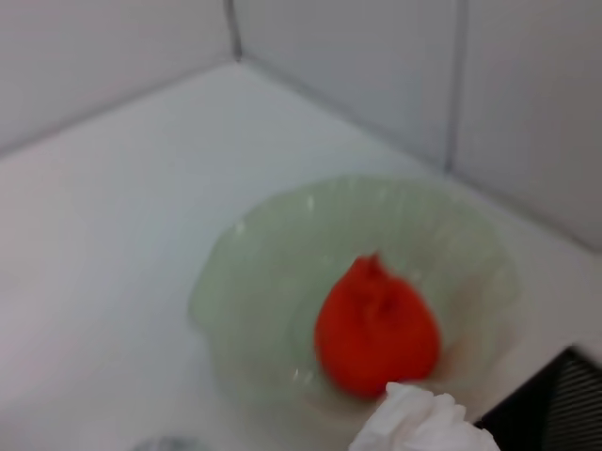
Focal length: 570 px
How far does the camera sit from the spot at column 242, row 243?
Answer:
approximately 43.4 cm
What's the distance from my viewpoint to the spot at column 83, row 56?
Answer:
approximately 68.9 cm
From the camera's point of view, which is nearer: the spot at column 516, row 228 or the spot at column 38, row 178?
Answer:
the spot at column 516, row 228
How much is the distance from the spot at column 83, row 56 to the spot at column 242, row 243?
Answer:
approximately 40.1 cm
